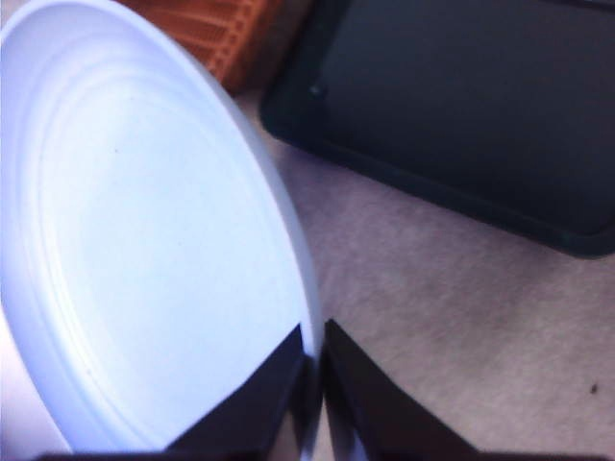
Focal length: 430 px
depth margin the point at (411, 185) over the point at (144, 260) (inches): 4.6
depth margin the point at (575, 307) over the point at (377, 426) (inches): 6.9
depth margin the point at (182, 15) over the point at (161, 362) (inches): 9.0
